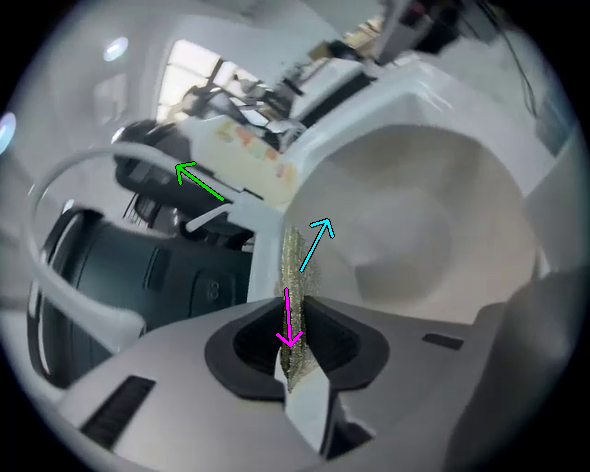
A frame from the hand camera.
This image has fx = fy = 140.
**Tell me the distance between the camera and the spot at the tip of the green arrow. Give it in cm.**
15.9 cm.

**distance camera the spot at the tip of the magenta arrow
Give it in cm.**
9.2 cm.

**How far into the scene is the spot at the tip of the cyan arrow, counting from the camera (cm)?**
25.1 cm.

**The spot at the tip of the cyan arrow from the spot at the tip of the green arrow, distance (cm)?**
26.2 cm.

